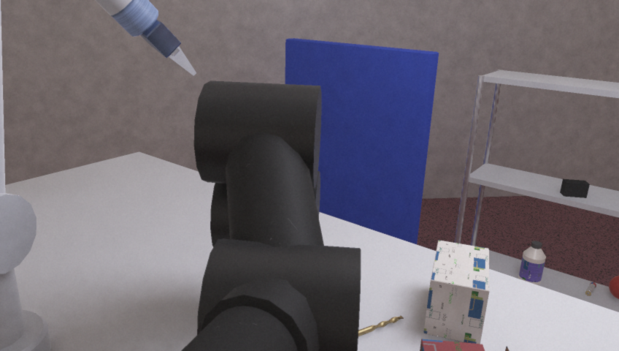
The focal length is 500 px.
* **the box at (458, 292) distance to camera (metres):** 0.602
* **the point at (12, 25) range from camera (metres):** 2.462
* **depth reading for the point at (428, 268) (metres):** 0.790
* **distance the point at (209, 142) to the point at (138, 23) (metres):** 0.416
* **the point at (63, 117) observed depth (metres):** 2.643
